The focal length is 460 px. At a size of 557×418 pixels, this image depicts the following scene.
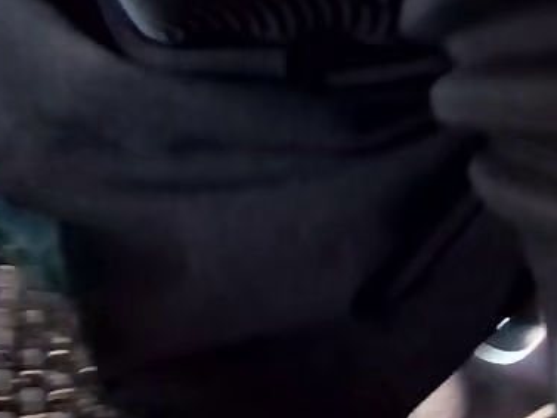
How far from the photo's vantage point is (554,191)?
2.13 inches

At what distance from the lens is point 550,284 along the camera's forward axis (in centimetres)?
6.2

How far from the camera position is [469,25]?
1.97 inches

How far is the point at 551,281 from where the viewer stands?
0.06m

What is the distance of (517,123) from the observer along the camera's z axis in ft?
0.17

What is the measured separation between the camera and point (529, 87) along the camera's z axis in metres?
0.05

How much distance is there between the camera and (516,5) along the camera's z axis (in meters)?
0.04
